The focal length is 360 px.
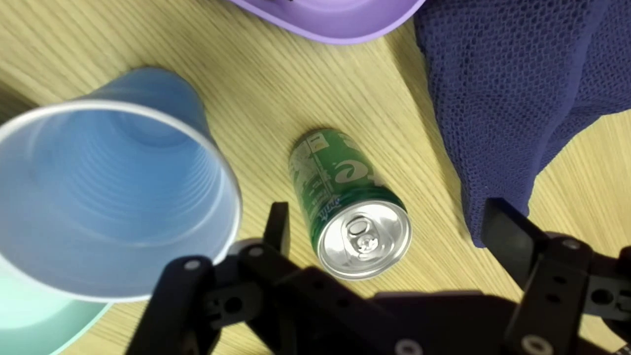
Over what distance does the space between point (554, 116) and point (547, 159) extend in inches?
2.37

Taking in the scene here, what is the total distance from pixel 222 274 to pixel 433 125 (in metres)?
0.230

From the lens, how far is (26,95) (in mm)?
218

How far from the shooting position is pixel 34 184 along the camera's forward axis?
0.146 meters

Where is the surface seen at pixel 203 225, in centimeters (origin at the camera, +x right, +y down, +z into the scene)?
(-5.4, 2.2, 17.1)

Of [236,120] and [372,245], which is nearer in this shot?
[372,245]

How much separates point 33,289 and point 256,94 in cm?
23.7

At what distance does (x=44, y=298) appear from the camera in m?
0.286

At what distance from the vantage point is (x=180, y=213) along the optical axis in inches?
7.08

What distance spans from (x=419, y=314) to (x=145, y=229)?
135 millimetres

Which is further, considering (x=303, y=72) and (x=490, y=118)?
(x=490, y=118)

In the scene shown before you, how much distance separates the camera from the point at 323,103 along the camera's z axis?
0.863 ft

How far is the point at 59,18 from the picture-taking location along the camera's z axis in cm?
20.3

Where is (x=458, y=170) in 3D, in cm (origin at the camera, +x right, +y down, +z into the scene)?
(11.8, -0.6, 30.5)

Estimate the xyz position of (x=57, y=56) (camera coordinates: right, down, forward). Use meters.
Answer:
(-0.153, -0.071, 0.212)

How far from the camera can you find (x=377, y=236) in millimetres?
194

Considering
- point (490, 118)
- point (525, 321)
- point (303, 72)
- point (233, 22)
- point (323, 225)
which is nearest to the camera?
point (525, 321)

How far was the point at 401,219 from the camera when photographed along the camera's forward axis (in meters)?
0.192

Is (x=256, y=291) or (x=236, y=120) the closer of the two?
(x=256, y=291)

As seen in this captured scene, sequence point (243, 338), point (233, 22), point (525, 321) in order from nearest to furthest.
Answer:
point (525, 321)
point (233, 22)
point (243, 338)

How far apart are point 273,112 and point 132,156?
0.319ft

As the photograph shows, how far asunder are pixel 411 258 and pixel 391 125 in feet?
0.499

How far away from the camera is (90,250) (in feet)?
0.514
